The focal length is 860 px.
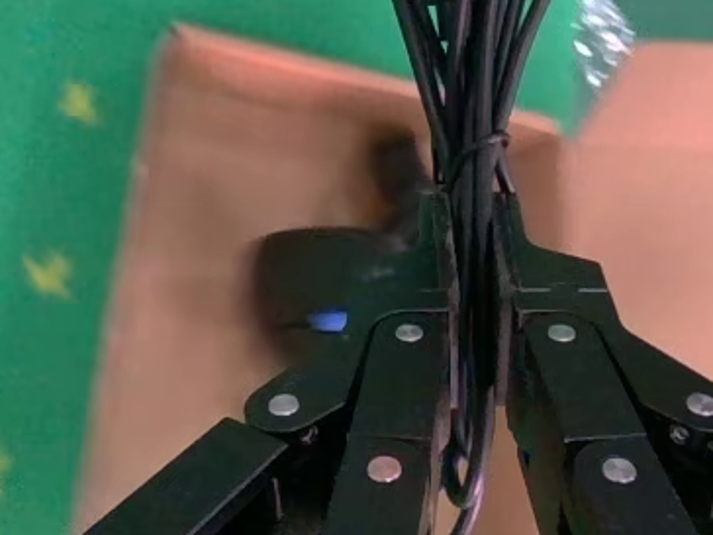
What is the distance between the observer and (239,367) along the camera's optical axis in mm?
363

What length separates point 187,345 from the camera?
356mm

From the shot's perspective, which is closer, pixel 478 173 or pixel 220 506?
pixel 220 506

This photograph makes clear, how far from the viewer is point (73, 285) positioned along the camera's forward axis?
33.8 centimetres

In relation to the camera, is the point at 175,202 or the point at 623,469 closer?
the point at 623,469

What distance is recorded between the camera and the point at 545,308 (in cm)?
12.1

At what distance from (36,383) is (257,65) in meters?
0.15

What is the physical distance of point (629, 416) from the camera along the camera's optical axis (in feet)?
0.32

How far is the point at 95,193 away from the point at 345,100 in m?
0.11

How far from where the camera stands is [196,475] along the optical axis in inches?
3.66

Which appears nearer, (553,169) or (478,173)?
(478,173)

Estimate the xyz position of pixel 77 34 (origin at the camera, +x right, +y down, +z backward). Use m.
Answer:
(-0.109, -0.092, -0.339)

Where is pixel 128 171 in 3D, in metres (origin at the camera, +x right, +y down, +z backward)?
(-0.090, -0.039, -0.346)

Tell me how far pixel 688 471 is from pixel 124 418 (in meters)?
0.28

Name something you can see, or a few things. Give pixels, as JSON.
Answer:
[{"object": "mouse", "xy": [318, 279]}]

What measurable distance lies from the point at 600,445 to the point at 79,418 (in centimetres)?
28.3

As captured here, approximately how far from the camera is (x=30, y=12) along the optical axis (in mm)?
331

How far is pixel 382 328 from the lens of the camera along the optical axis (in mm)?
120
